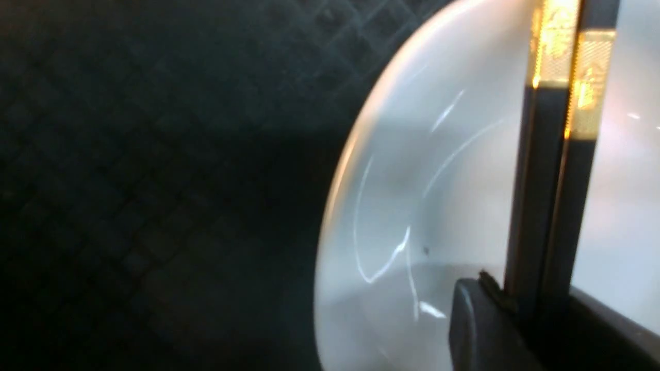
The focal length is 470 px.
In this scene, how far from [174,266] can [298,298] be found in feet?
0.130

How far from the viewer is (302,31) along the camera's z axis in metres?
0.126

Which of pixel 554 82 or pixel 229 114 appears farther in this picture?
pixel 229 114

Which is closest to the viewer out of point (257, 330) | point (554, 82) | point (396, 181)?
point (554, 82)

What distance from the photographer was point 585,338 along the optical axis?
3.48 inches

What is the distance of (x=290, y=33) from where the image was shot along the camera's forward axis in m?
0.127

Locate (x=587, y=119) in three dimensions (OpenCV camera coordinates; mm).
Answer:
(43, -13, 81)

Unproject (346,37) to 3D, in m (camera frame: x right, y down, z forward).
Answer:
(0.002, -0.042, 0.126)

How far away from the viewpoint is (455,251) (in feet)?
0.440

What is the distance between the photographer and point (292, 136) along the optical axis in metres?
0.133

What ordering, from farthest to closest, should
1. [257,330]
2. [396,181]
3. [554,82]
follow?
[257,330] → [396,181] → [554,82]

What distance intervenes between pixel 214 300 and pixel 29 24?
9.5 centimetres

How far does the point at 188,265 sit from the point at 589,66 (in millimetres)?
119

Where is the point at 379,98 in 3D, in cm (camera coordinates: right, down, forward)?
(0.9, -2.1, 10.3)

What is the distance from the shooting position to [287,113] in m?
0.132

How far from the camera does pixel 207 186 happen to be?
0.454ft

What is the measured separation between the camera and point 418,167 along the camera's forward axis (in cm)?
12.3

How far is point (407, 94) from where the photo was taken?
0.345ft

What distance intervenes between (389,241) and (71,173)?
0.314 feet

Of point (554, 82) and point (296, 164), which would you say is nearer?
point (554, 82)

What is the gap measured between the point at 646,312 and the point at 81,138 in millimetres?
174
